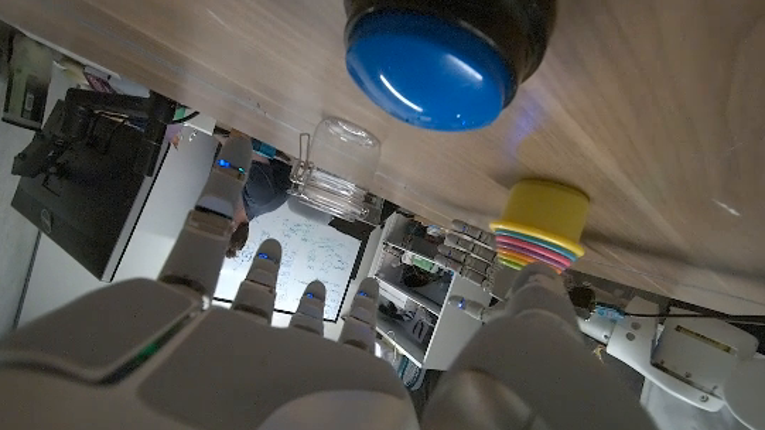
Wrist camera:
Operator: I want to know how far the blue button near (427, 68) is from the camera. (Unit: m)
Robot: 0.121
Operator: Quick one: is the blue button near (427, 68) under 0.1 m wide? Yes or no?
Robot: yes
